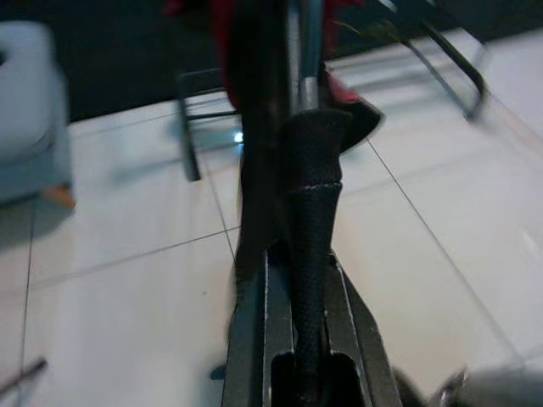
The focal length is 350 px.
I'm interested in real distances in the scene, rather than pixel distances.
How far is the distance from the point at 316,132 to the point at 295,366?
0.051m

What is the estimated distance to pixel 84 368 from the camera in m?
0.810

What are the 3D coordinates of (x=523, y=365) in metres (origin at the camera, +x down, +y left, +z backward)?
(0.395, -0.606, -0.831)

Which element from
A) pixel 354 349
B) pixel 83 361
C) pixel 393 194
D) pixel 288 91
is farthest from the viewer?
pixel 393 194

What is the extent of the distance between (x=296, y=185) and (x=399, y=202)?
3.478ft

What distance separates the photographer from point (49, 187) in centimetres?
93.3

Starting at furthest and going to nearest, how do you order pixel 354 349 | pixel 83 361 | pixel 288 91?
1. pixel 83 361
2. pixel 288 91
3. pixel 354 349

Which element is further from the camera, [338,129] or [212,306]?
[212,306]

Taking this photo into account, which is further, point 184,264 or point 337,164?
point 184,264

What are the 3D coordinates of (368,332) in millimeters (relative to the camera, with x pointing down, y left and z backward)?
(27, -20, -71)

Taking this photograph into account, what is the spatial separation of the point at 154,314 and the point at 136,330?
5.6 cm

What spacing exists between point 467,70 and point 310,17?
1.346m

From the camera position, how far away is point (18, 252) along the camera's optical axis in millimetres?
939

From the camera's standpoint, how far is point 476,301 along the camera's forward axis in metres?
0.907

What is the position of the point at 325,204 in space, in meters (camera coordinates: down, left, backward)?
(0.000, -0.011, -0.077)

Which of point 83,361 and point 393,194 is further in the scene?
point 393,194

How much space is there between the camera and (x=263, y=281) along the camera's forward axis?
0.258 ft

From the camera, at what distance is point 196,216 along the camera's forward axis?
39.63 inches

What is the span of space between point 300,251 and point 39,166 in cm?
99.7

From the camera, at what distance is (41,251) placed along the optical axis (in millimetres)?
944

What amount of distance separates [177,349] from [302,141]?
0.870 metres

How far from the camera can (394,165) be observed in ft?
3.749

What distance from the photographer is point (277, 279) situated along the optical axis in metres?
0.079
